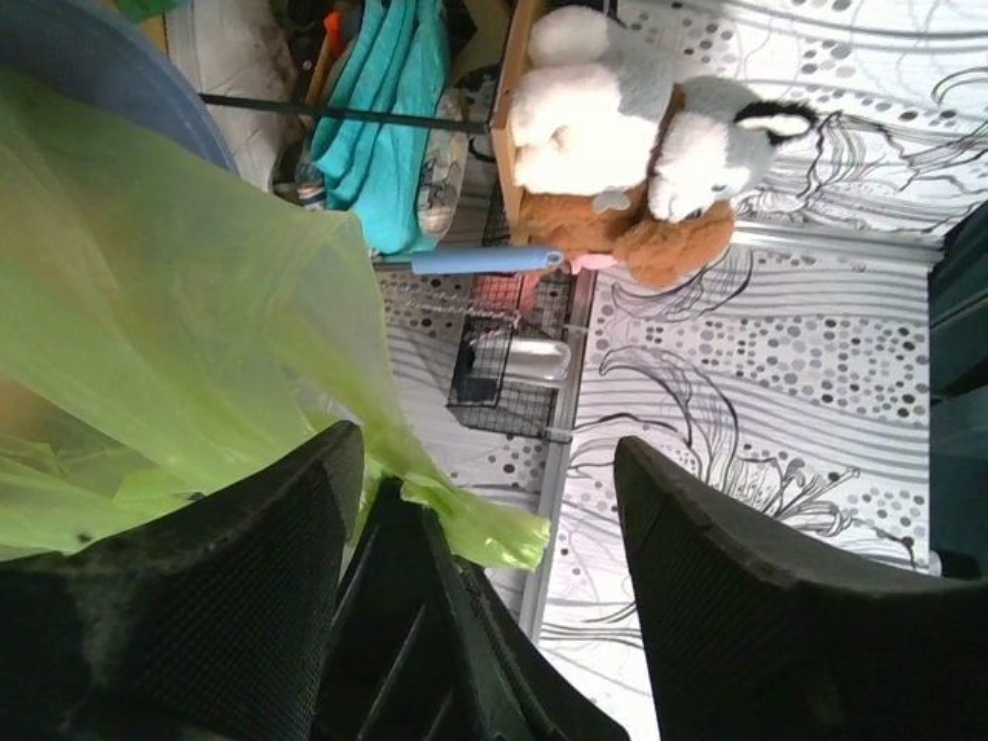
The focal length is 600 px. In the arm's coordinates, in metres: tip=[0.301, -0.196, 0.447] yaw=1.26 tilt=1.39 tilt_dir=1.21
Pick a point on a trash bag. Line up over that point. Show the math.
Trash bag: pixel (176, 301)
Spot straight below the gripper: (226, 392)
Offset right in the picture ~ 0.026 m (as if seen from straight overhead; perspective puts the point's pixel left of the landing spot)
Offset up in the picture ~ 0.001 m
Picture right, in the arm's axes = (cos(yaw), sin(yaw)) = (cos(1.26), sin(1.26)) = (0.306, 0.952)
Picture up, in the arm's axes = (-sin(yaw), cos(yaw)) = (-0.952, 0.306)
Move = offset right * picture right + offset up * picture up = 0.026 * (0.306, 0.952) + 0.001 * (-0.952, 0.306) = (0.007, 0.025) m
Goal = tip + move = (0.301, -0.196) + (0.007, 0.025) = (0.308, -0.171) m
Length of the move = sqrt(0.007**2 + 0.025**2) = 0.026 m
Lined up before the move (within 0.02 m)? 0.026 >= 0.02, so no
